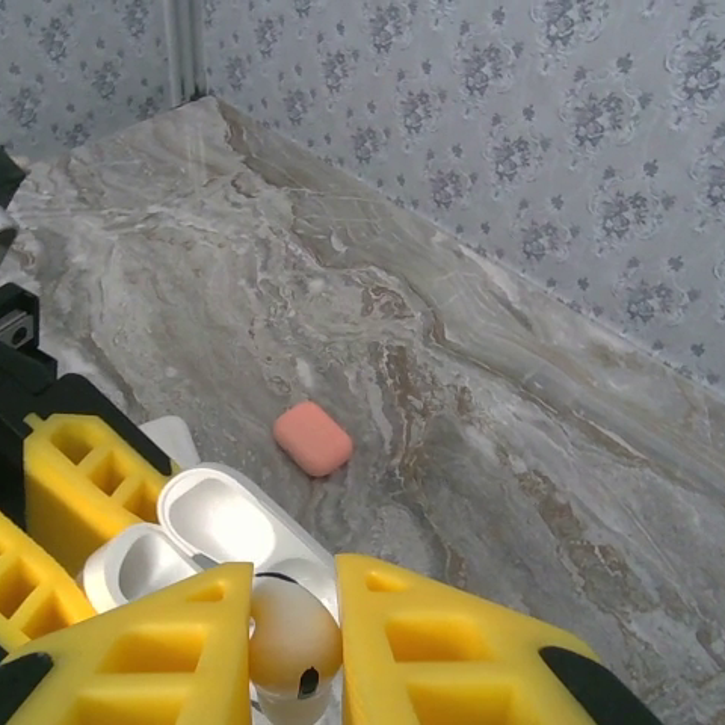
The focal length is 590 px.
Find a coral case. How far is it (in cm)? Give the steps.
Position in the image: (314, 438)
Endpoints: (284, 411), (341, 468)
Span in pixels = √((341 - 284)² + (468 - 411)²) = 81 px
True span ≈ 6.1 cm
Distance = focal length · true span / span in pixels = 590 · 6.1 / 81 = 44.4 cm
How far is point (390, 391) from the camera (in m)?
0.501
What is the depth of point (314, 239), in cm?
62.4
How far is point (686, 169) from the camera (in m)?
0.464
